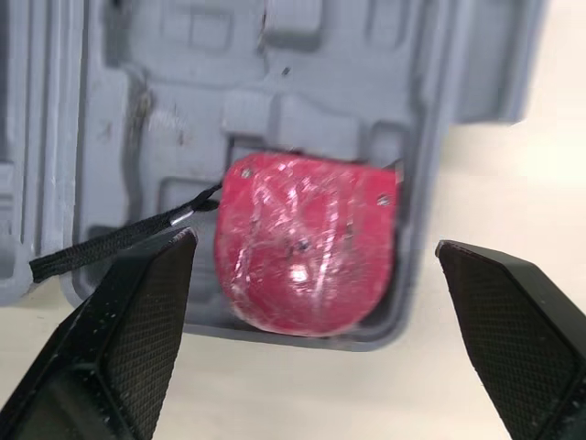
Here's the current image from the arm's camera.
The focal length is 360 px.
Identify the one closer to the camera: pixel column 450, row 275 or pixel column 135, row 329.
pixel column 135, row 329
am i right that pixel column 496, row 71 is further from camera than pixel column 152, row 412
yes
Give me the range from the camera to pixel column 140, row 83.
around 12.1 centimetres
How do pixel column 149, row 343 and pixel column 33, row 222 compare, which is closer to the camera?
pixel column 149, row 343
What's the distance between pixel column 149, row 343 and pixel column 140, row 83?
around 9.1 centimetres
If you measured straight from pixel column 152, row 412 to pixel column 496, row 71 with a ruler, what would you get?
around 12.4 centimetres
